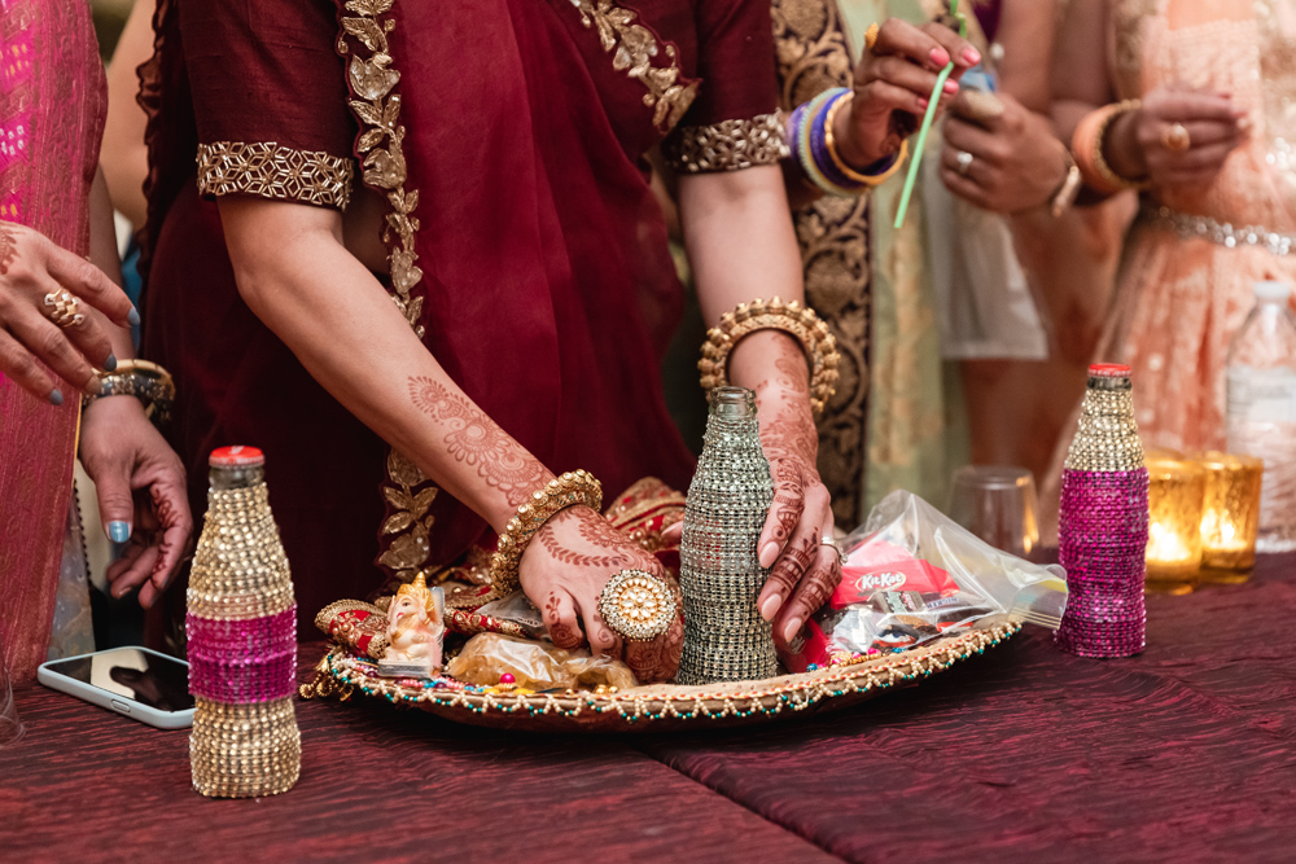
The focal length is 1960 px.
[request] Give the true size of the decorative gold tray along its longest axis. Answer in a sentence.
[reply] The longest side of the decorative gold tray is approximately 41.4 centimetres.
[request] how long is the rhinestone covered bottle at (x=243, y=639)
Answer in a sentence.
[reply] The true length of the rhinestone covered bottle at (x=243, y=639), not its pixel size, is 19.0 centimetres.
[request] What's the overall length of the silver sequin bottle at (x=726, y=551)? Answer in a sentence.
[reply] The longest side of the silver sequin bottle at (x=726, y=551) is approximately 17.8 centimetres.
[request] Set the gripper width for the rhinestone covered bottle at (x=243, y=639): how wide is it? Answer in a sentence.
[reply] Edge to edge, the rhinestone covered bottle at (x=243, y=639) spans 5.8 centimetres.
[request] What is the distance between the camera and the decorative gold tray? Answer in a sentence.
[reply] The decorative gold tray lies at roughly 113.5 centimetres from the camera.
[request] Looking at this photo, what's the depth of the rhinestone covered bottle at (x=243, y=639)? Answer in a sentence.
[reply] Relative to the camera, the rhinestone covered bottle at (x=243, y=639) sits at a depth of 105.7 centimetres.
